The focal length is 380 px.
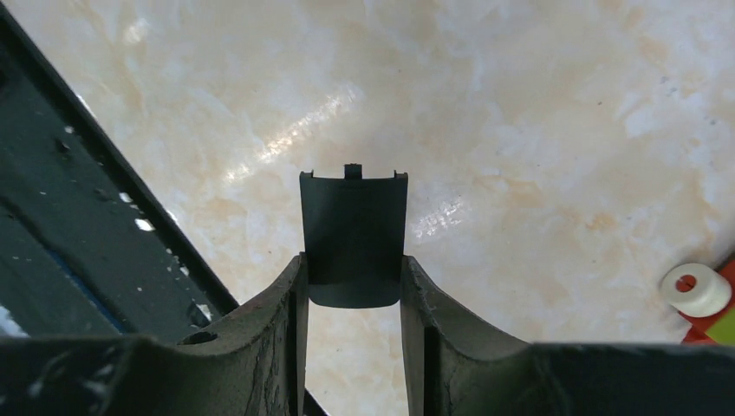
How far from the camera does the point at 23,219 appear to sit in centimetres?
21.4

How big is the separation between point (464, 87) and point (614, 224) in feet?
0.38

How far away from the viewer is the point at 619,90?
187mm

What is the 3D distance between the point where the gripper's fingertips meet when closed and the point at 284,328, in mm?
71

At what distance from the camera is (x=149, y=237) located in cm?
21.9

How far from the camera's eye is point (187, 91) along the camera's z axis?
0.20 m

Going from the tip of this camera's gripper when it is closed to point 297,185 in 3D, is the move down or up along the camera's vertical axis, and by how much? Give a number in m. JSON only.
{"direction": "up", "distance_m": 0.034}

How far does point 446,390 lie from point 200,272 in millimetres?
202

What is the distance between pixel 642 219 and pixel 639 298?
50mm

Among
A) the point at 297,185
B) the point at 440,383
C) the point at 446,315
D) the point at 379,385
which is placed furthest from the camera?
the point at 379,385

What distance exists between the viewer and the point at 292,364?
0.292ft

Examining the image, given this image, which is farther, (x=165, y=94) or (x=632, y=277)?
(x=632, y=277)

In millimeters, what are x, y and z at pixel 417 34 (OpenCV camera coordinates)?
(24, -86, 183)

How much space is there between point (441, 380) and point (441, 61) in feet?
0.53

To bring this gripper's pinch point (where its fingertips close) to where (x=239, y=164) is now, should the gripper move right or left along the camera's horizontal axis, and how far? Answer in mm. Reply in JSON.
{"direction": "left", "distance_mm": 66}

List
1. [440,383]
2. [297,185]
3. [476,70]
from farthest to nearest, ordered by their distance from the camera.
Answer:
[297,185] > [476,70] > [440,383]

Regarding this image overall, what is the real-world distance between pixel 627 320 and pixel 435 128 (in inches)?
6.54

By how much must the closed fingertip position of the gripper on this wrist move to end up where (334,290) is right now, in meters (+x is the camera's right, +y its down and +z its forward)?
(-0.010, 0.012, 0.002)

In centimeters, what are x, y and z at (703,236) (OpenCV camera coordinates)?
(18.8, 1.4, 20.7)

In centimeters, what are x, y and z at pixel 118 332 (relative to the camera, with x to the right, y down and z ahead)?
(-15.6, 7.6, 23.1)

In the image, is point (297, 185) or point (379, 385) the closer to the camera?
point (297, 185)

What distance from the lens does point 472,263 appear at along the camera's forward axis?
8.56 inches

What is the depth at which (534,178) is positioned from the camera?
0.20 meters

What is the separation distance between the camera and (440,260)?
8.57 inches

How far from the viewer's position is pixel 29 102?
19.8 cm

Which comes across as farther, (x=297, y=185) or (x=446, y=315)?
(x=297, y=185)

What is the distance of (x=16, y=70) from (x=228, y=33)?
0.377ft
